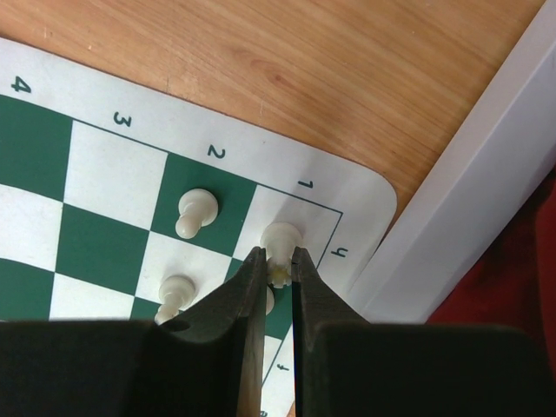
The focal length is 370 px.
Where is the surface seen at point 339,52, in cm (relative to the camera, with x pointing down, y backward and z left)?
(-5.5, -13.1, -2.2)

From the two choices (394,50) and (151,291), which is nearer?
(394,50)

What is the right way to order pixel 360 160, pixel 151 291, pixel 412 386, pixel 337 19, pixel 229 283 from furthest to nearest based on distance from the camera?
pixel 151 291
pixel 360 160
pixel 337 19
pixel 229 283
pixel 412 386

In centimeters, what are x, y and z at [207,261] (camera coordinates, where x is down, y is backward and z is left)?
(2.4, -16.8, 3.1)

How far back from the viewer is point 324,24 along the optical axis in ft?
0.419

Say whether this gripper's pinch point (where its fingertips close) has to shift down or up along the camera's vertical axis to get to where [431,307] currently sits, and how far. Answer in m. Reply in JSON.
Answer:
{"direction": "down", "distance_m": 0.022}

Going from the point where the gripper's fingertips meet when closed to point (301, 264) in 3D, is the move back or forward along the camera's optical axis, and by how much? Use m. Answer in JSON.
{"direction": "back", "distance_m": 0.031}

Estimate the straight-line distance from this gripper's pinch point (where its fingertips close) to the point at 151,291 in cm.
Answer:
6.9

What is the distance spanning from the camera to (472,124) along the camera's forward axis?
0.131 metres

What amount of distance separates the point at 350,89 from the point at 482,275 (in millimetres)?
87

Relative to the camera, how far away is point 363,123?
0.463ft

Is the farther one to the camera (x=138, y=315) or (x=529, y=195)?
(x=138, y=315)

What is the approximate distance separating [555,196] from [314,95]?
0.086 meters

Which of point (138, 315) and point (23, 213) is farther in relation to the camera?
point (138, 315)

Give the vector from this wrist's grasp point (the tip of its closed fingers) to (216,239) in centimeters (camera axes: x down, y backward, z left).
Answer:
(-0.5, -1.4, 2.8)

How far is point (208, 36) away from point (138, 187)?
65mm

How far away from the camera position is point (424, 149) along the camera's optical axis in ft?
0.473

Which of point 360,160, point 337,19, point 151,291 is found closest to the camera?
point 337,19

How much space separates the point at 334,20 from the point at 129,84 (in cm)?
7.7

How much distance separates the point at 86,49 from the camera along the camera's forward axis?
135 millimetres

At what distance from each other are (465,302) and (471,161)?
54mm

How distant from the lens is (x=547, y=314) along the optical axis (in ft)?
0.329

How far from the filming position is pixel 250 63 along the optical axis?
0.441 ft

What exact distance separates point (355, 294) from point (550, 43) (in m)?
0.115

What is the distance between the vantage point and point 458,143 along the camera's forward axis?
135mm

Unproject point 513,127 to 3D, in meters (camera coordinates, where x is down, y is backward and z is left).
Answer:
(-0.027, -0.119, -0.078)

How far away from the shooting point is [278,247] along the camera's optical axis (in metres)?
0.151
